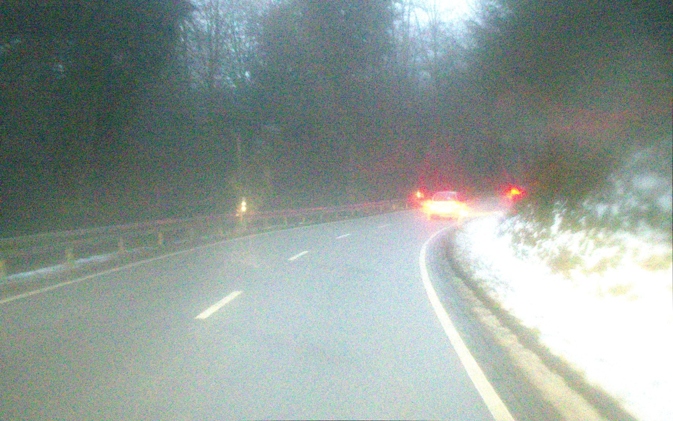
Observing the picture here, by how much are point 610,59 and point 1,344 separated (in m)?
25.5

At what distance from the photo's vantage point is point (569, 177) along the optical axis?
85.9 feet

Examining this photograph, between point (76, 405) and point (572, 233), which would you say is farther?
point (572, 233)

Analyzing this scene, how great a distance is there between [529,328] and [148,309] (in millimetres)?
5197

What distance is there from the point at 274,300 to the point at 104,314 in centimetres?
297

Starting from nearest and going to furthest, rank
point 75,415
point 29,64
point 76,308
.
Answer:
1. point 75,415
2. point 76,308
3. point 29,64

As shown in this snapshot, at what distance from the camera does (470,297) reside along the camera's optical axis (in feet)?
62.4

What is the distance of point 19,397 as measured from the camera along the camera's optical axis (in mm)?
8732

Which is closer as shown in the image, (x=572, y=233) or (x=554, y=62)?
(x=572, y=233)

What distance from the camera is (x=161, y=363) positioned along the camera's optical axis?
34.1 ft

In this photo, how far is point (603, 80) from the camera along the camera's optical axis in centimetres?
3498

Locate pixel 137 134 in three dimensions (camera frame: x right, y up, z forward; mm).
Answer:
(-6078, 2204, 37020)

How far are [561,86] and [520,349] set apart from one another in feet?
100

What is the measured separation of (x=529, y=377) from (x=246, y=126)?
47.7m

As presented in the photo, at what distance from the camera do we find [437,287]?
786 inches

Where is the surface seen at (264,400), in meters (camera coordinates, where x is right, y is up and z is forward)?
(-0.52, -1.43, 8.90)

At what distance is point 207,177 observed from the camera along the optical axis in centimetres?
5813

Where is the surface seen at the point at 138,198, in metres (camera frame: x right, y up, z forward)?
(-6.75, 0.27, 41.49)

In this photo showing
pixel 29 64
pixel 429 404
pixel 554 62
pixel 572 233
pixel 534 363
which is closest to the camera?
pixel 429 404

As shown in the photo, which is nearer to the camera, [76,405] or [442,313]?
[76,405]

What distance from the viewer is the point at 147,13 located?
37883 millimetres

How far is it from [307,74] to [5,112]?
3764 cm

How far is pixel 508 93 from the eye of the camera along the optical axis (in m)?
59.8
